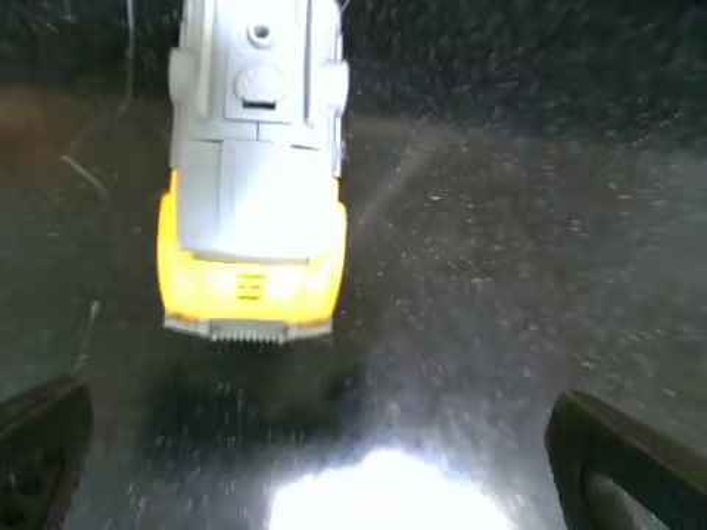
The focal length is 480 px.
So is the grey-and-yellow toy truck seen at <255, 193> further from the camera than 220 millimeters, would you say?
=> no
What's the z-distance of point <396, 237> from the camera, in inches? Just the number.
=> 7.8
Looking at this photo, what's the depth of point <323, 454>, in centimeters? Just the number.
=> 17.7
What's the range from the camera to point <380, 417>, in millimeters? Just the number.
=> 184
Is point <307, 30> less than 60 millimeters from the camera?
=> no
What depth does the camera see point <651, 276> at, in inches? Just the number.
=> 8.7
